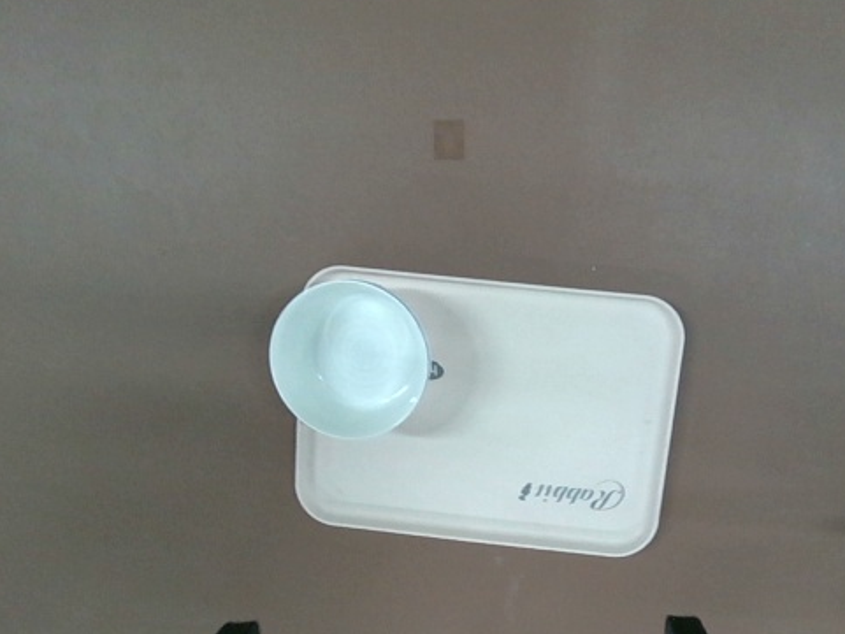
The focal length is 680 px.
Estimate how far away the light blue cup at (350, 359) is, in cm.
51.5
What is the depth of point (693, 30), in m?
0.50
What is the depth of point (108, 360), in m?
0.58
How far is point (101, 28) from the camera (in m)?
0.53
